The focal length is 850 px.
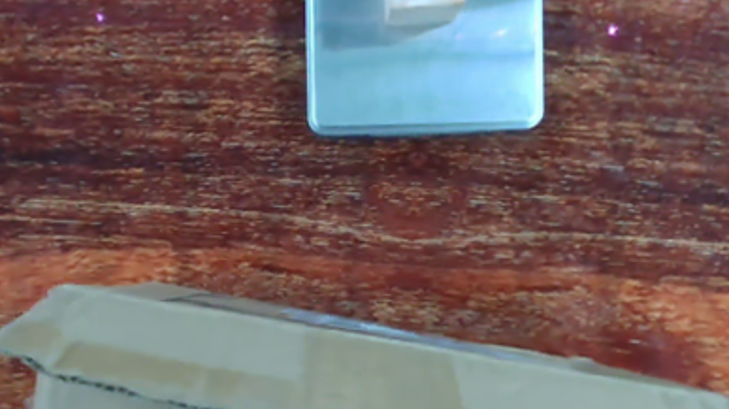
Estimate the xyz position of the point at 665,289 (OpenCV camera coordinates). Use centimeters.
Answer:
(13.9, 4.0, 41.0)

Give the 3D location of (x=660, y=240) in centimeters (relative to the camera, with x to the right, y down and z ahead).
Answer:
(13.6, 1.7, 41.1)

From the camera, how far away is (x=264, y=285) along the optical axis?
404 mm

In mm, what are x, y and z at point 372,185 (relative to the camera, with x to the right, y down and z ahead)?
(4, -9, 408)

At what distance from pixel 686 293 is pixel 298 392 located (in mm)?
249

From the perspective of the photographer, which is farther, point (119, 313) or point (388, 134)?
point (388, 134)

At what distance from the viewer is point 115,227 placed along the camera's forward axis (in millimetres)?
402

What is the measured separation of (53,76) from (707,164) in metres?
0.311

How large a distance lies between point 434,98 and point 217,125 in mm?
103

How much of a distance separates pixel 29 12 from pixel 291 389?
270mm

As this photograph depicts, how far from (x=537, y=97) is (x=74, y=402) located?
0.247 metres

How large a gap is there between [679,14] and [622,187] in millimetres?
84

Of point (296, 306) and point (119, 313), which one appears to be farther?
point (296, 306)

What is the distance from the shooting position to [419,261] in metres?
0.407

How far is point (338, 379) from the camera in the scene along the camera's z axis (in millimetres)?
234

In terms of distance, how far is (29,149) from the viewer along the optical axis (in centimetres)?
40.3

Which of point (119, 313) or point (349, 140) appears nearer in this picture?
point (119, 313)

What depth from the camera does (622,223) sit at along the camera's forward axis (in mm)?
411

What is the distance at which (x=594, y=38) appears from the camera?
415 millimetres

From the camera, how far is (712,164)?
41.4cm

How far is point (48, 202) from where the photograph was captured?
1.318ft
